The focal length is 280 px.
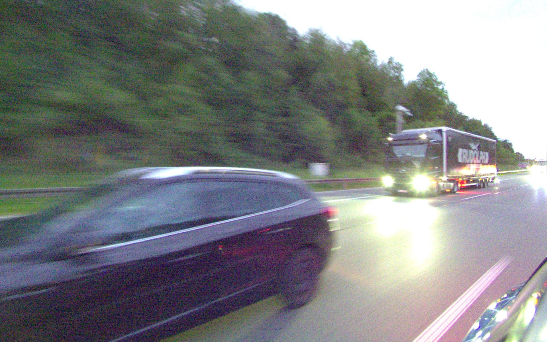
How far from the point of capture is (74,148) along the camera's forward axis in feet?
60.2

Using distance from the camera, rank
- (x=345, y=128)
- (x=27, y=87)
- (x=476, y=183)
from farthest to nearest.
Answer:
(x=345, y=128)
(x=476, y=183)
(x=27, y=87)

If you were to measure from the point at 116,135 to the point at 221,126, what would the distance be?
887 centimetres

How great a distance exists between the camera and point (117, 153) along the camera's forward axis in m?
20.7

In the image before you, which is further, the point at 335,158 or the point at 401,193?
the point at 335,158

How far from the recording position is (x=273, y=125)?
33.2m

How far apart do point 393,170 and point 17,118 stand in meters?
22.7

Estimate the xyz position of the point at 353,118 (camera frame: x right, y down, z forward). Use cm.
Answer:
(1164, -664, 3944)

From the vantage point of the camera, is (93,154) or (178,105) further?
(178,105)

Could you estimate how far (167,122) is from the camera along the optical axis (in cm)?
2147

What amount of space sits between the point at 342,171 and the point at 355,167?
627 centimetres

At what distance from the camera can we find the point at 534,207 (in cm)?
1092

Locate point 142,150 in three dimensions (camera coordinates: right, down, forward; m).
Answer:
(-9.18, -1.21, 20.30)

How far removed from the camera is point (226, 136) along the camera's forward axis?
1118 inches

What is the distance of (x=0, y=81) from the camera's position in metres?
17.2

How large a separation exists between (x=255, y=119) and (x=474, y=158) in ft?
62.2

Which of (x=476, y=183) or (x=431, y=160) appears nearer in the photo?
(x=431, y=160)

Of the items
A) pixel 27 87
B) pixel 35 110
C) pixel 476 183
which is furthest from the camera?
pixel 476 183

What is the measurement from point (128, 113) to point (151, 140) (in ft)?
8.47

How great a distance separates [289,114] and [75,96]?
24459 millimetres

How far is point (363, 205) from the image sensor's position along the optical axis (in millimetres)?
11530

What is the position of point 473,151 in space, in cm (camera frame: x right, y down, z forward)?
(1441, -110, 2004)

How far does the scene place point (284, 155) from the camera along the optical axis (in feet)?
101
